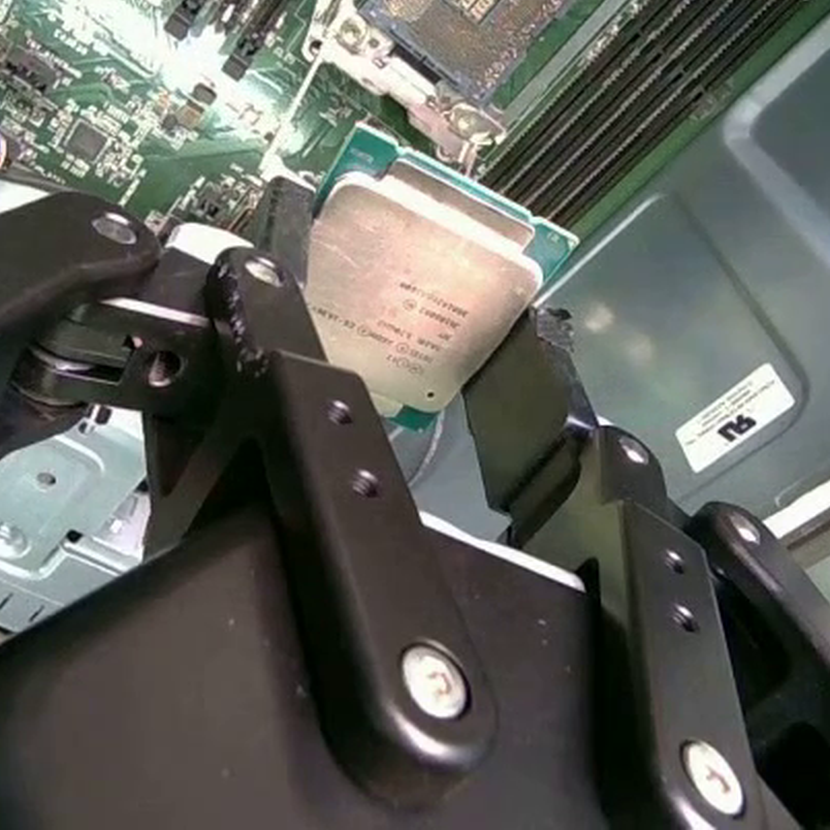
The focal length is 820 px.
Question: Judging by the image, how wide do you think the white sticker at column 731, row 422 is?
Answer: approx. 1.3 centimeters

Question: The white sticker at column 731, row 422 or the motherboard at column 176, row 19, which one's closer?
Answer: the white sticker

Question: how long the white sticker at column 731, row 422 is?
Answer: approx. 3.0 centimeters

